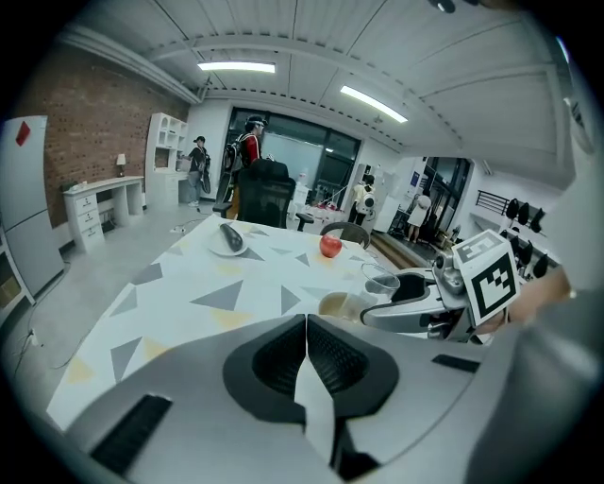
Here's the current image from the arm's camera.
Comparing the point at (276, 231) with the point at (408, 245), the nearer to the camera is the point at (276, 231).
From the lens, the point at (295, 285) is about 0.3 m away.
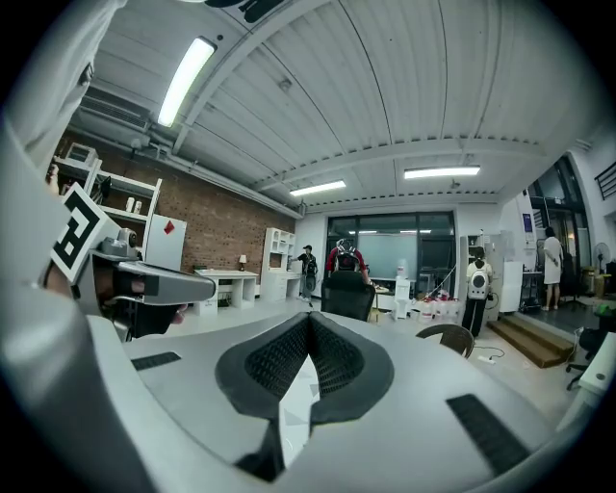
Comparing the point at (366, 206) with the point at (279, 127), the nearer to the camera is the point at (279, 127).
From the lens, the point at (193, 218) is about 2.4 m away.
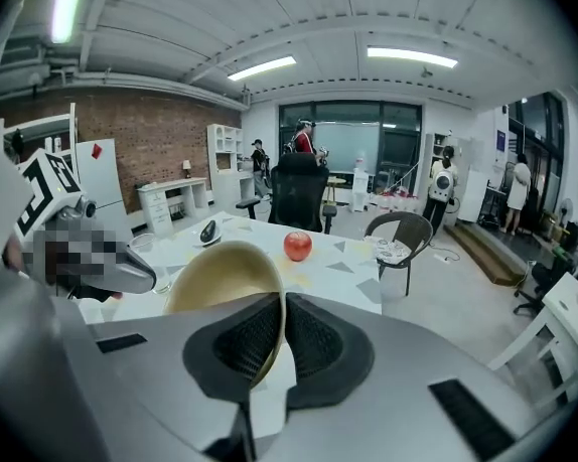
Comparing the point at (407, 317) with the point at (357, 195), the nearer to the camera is the point at (407, 317).
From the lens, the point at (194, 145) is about 2.7 m away.
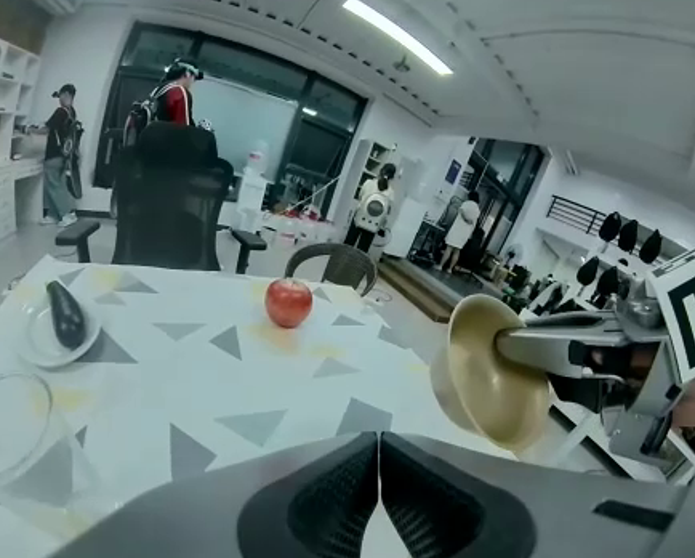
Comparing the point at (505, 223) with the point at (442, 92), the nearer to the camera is the point at (442, 92).
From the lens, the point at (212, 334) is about 0.3 m away.
